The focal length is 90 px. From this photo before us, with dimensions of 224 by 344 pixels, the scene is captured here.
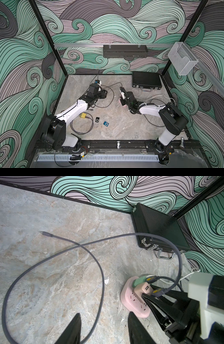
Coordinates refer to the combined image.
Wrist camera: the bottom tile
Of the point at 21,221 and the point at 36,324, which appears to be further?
the point at 21,221

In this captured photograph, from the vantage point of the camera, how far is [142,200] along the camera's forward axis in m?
0.514

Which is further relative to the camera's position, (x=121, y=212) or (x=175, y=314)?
(x=121, y=212)

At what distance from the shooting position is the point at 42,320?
0.192 metres

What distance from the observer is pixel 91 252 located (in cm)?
31.4

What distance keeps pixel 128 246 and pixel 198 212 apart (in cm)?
52.5

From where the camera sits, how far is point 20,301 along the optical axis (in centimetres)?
18.7

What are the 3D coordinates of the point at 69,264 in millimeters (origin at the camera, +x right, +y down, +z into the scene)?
(-125, 12, 266)

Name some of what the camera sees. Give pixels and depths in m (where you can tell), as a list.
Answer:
- free plug [45, 233]: 0.260 m
- grey cable [101, 269]
- pink power strip [132, 303]: 0.274 m

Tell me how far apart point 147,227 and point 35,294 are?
435mm

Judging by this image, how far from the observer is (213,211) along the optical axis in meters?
0.554

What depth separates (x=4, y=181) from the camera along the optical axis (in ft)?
0.900

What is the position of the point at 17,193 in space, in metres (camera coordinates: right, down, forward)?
(-0.295, -0.192, 0.272)

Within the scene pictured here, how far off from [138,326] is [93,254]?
0.264 metres

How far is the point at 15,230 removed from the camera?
0.233 meters

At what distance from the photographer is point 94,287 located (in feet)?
0.896

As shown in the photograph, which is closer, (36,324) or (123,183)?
(36,324)

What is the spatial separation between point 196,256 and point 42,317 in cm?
79.8
